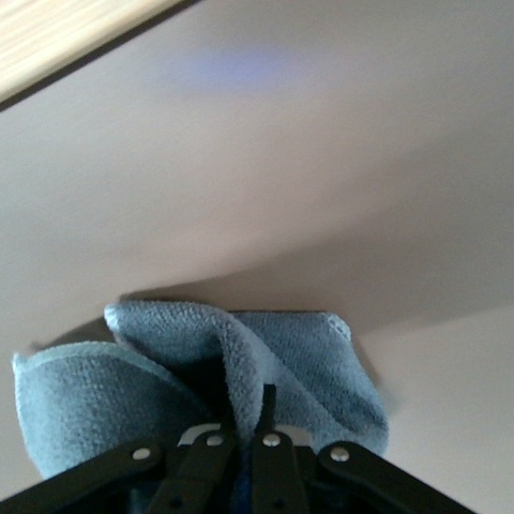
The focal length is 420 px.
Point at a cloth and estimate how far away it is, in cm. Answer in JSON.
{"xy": [189, 361], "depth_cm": 15.1}
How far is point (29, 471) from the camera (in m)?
0.224
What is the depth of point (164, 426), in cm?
14.3
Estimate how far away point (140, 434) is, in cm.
13.8
